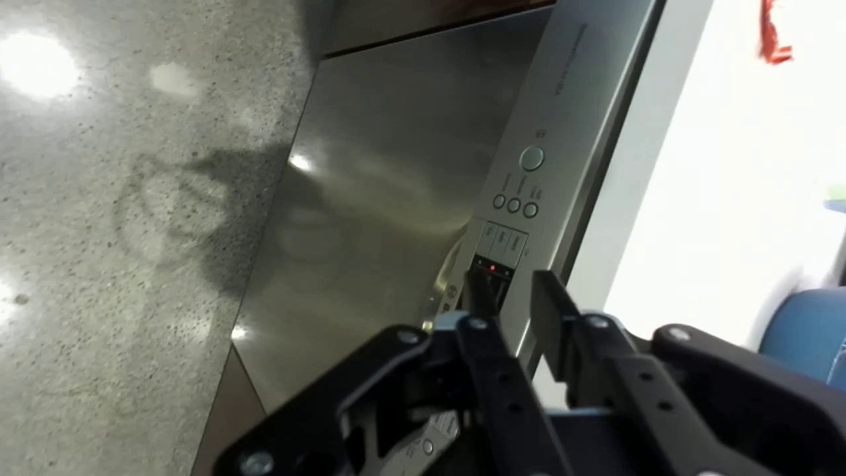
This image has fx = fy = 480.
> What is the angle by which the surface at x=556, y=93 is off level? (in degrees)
82 deg
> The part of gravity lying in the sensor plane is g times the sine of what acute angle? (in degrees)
35 deg
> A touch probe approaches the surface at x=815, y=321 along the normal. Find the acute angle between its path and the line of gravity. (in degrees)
72 deg
